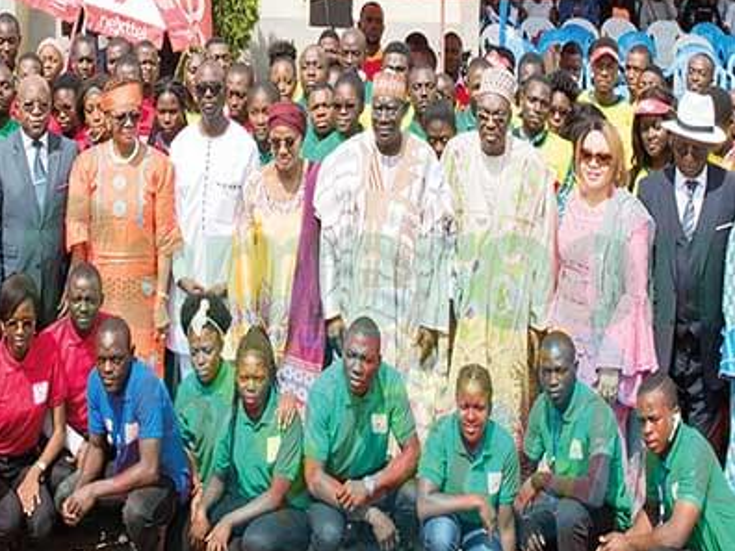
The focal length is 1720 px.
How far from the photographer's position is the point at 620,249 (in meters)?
6.66

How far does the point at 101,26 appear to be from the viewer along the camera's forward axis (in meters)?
9.42

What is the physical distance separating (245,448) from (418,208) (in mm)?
1213

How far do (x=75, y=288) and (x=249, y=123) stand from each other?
76.6 inches

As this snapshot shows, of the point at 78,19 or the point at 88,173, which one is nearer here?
the point at 88,173

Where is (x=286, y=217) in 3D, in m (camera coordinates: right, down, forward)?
(-0.34, -0.24, 7.17)

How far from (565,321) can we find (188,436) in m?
1.55

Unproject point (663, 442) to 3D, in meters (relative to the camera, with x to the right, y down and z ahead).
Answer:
(1.04, 0.59, 6.01)

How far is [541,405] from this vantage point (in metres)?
6.33

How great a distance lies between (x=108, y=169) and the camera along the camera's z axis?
7.40 meters

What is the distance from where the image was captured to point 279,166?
719cm

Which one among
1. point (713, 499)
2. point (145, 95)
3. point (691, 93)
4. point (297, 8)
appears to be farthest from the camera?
point (297, 8)

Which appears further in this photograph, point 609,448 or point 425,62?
point 425,62

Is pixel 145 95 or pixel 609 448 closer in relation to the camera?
pixel 609 448

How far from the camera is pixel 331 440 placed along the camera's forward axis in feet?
21.0

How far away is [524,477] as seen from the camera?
21.2 feet

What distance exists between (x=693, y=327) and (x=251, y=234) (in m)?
1.88

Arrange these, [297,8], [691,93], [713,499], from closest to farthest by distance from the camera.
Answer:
1. [713,499]
2. [691,93]
3. [297,8]

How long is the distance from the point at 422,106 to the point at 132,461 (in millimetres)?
3303

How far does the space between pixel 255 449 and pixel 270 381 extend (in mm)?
268

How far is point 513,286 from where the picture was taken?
22.4ft

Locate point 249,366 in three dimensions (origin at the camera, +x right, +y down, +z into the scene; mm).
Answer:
(-444, 343, 6478)

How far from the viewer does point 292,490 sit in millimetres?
6495
